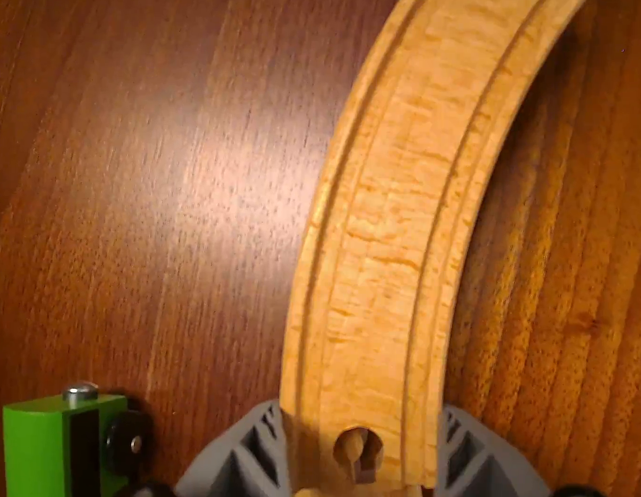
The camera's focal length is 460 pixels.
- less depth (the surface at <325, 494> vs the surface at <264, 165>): surface at <325, 494>
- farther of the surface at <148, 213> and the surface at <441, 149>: surface at <148, 213>
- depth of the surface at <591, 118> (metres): 0.13
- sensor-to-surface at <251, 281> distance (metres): 0.14
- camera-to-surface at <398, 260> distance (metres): 0.11
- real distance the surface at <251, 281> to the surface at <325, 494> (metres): 0.07
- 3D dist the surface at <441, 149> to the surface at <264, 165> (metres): 0.06
